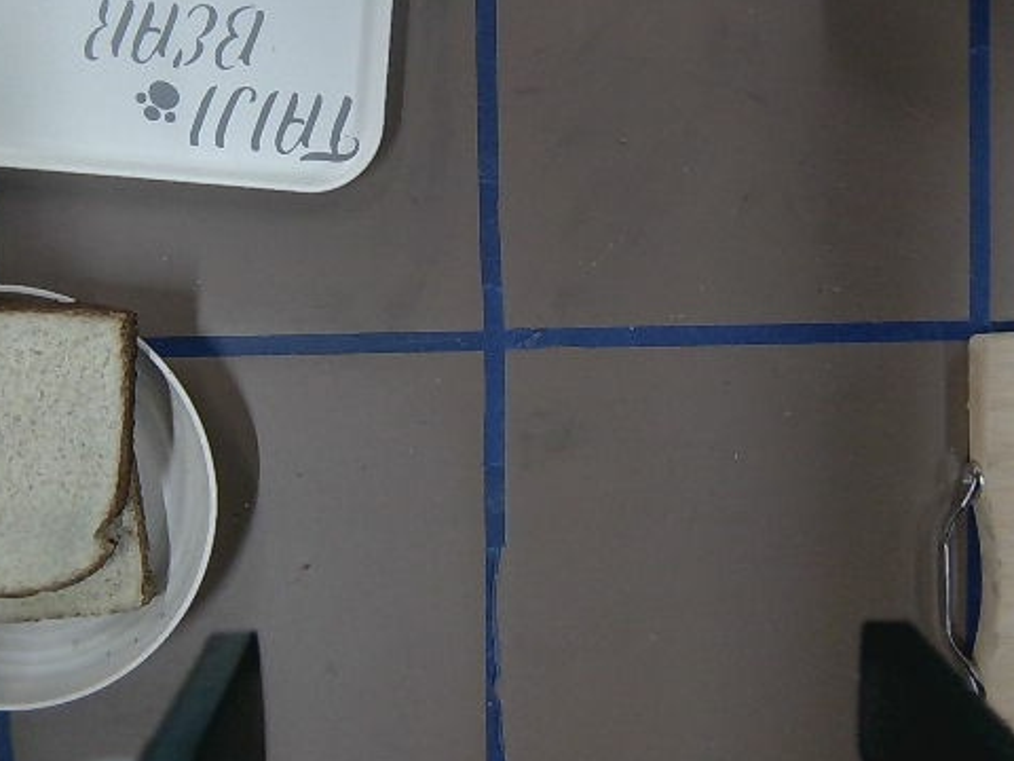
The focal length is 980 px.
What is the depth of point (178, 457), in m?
0.48
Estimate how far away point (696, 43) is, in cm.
47.0
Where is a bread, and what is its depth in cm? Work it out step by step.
Position in the image: (5, 425)
Opposite edges: (1, 301), (1, 597)
Size in the image = 597 − 301 = 296 px
Physical size ≈ 13.8 cm
Distance from the camera = focal length × physical size / size in the image = 980 × 13.8 / 296 = 45.7 cm
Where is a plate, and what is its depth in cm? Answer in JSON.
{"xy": [28, 664], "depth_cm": 47.5}
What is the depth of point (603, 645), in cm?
48.3
